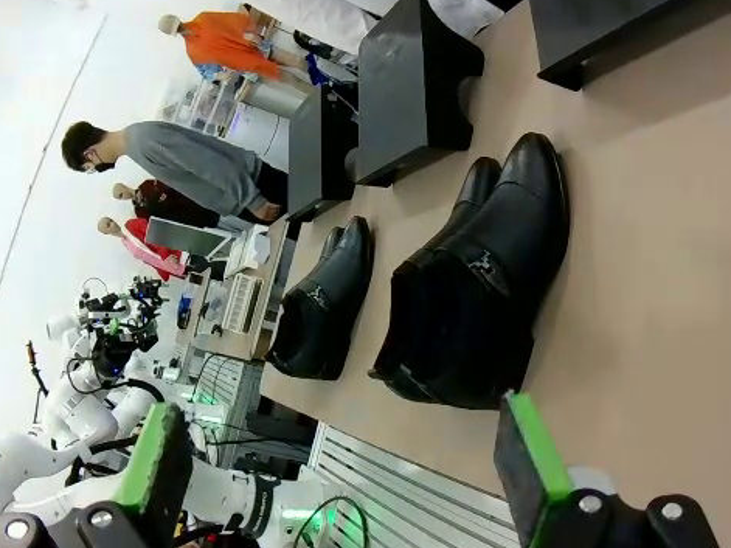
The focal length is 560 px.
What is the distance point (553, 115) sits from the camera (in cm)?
55.8

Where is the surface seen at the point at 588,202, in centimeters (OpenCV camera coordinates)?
(20.2, -6.3, 47.7)

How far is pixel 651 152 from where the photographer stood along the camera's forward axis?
418mm

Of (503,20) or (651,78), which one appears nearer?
(651,78)

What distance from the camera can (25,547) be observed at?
7.3 cm

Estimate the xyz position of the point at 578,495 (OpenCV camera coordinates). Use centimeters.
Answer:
(4.3, 4.4, 10.1)

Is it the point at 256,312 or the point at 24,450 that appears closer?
the point at 24,450

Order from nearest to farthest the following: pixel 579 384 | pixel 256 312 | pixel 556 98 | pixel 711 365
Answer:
1. pixel 711 365
2. pixel 579 384
3. pixel 556 98
4. pixel 256 312

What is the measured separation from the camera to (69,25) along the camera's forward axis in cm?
428.3

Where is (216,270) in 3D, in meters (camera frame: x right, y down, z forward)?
(-0.848, -0.016, 3.135)

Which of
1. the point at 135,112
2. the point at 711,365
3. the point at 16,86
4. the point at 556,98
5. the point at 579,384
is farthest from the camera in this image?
the point at 135,112

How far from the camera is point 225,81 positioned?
437.2 cm

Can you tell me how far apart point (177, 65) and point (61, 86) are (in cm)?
113.7

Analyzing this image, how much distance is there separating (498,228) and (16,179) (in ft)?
15.573

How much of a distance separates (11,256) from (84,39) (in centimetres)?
208.0

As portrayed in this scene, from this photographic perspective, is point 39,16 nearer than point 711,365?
No

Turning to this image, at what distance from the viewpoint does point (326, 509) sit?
39.98 inches

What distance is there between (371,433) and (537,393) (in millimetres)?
305

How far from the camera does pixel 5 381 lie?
3958 millimetres

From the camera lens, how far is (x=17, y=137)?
4050 mm

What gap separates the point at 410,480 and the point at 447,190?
1.476 ft

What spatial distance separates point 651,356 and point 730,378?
72 mm

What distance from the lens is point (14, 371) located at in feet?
13.163
